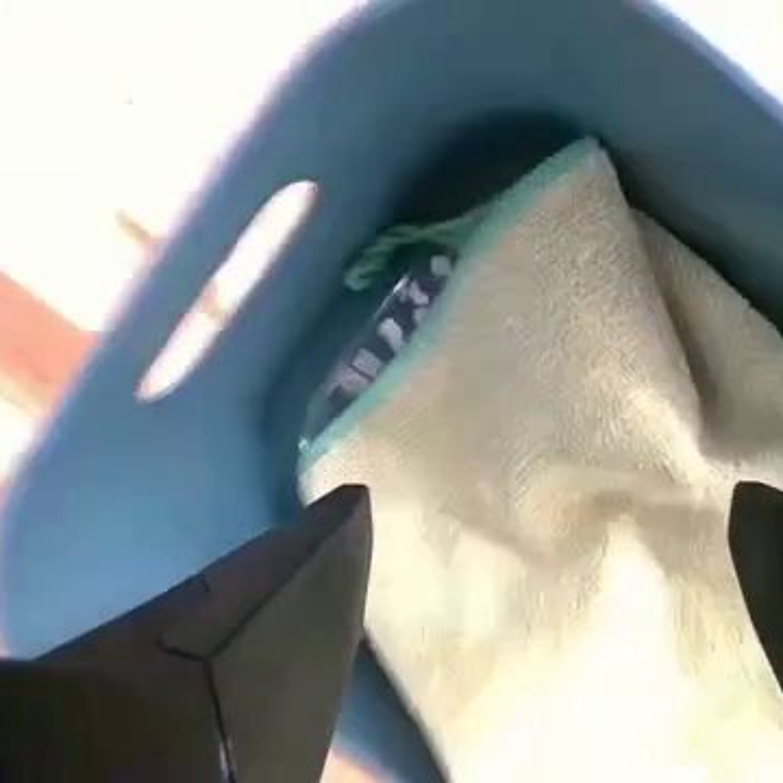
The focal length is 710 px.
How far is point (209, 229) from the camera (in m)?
0.140
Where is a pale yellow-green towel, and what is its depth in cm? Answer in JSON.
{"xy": [612, 412], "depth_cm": 17.8}
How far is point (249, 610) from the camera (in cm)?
6.6
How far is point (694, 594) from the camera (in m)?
0.188
